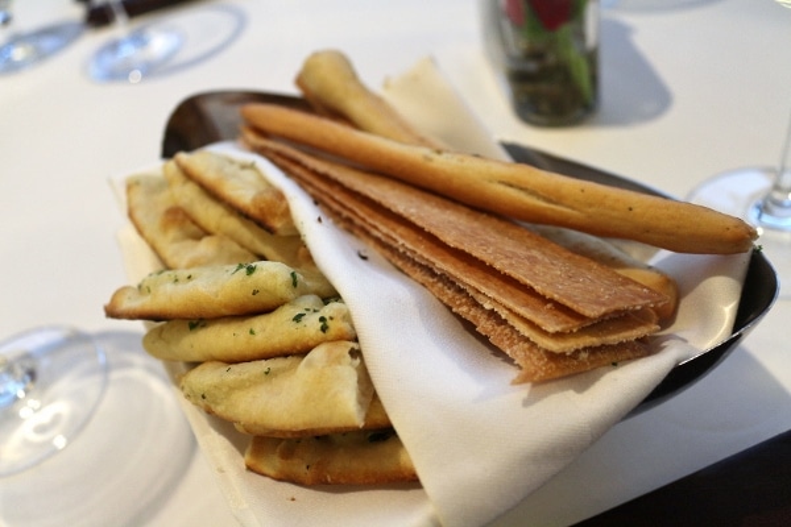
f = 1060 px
The span of the breadstick at (518, 187) along its longest direction is 9.1 inches.
Between the glass base at (135, 54) and the crispy flatbread cracker at (495, 245), the one lying at greater depth is the glass base.
A ruler laid along the glass base at (135, 54) would read about 3.2 inches.
The width of the breadstick at (518, 187) is 0.8 inches.
Measured point to point, the crispy flatbread cracker at (495, 245) and the glass base at (135, 54) are 21.1 inches apart.
